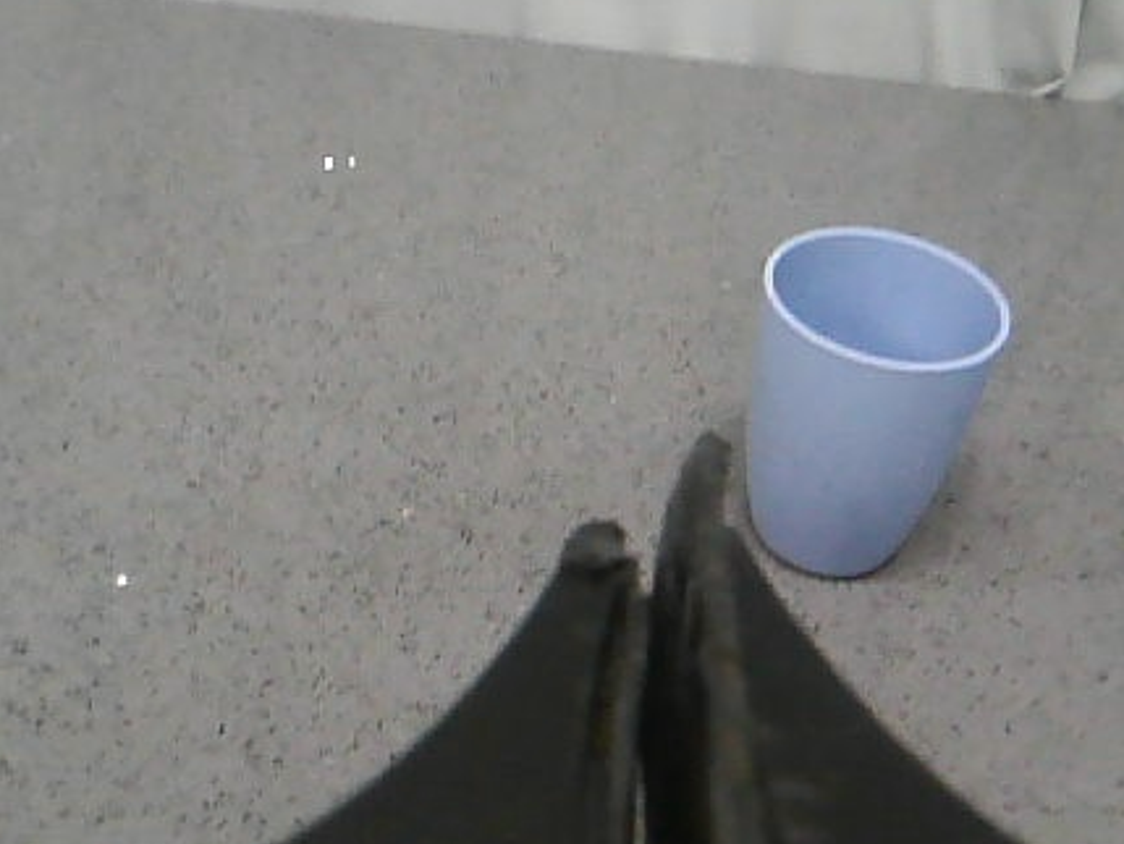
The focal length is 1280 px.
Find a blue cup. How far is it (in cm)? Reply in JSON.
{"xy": [873, 399], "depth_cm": 38.2}
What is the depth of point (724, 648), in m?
0.094
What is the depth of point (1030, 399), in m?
0.547
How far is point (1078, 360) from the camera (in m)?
0.575
